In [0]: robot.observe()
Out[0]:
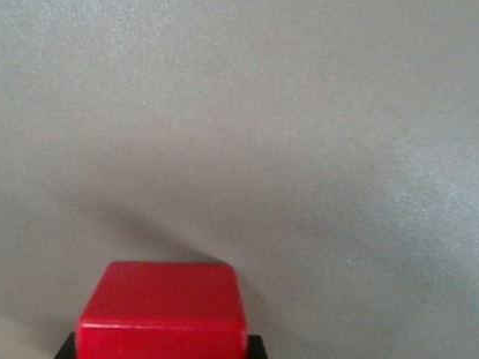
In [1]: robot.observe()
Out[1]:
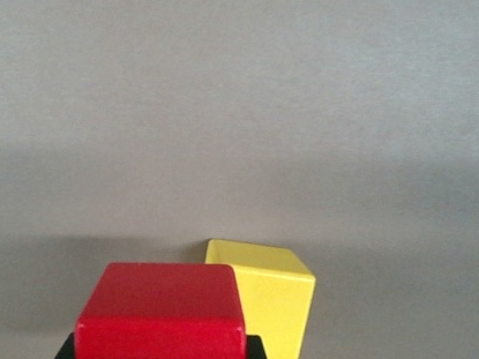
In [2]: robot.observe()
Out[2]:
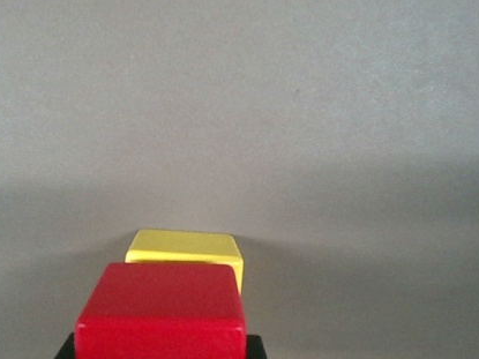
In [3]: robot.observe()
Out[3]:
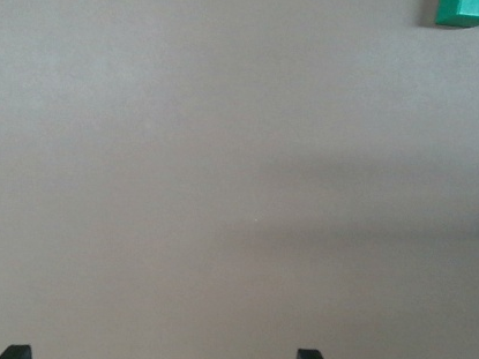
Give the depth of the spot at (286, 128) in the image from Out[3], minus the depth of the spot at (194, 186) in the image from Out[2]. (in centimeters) 36.1 cm
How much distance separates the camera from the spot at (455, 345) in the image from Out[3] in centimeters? about 65.7 cm
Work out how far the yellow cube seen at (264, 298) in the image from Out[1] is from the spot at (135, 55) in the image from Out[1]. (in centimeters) about 14.8 cm
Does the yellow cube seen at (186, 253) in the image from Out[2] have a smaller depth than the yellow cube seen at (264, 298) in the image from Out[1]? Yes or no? yes
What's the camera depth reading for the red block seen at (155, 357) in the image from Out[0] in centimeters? about 12.1 cm
